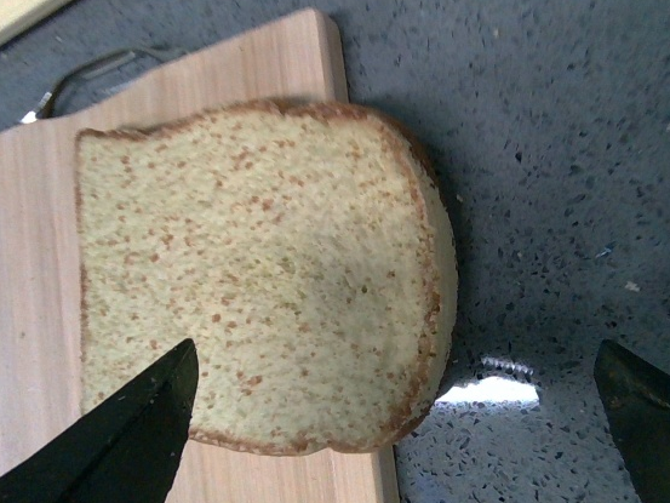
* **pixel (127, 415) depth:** 7.7 cm.
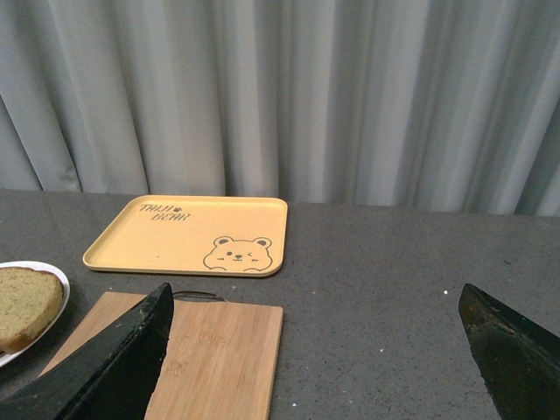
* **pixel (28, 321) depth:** 38.1 cm.
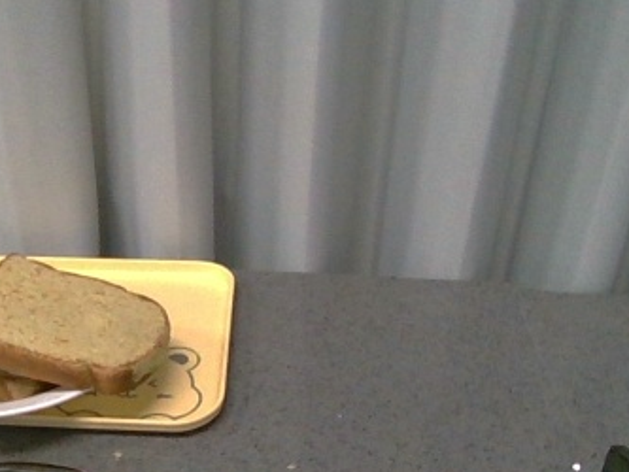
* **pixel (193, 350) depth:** 58.5 cm.
